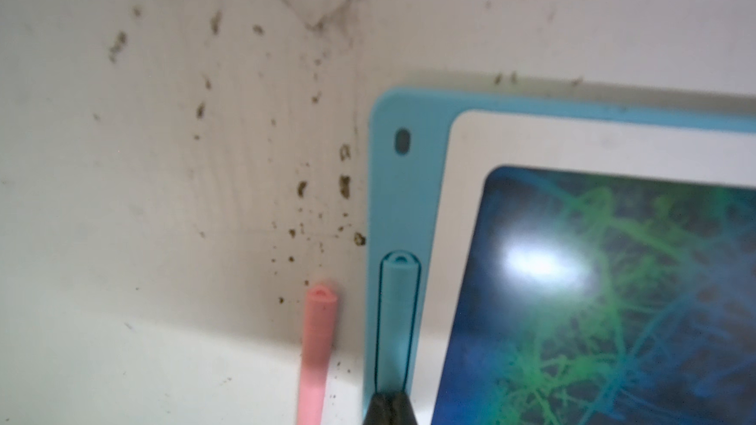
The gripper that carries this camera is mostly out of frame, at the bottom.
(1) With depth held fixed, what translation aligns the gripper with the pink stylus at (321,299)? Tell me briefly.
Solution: Slide 1.9 cm left and 4.0 cm up.
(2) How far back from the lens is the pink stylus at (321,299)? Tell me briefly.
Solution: I'd estimate 7.9 cm.
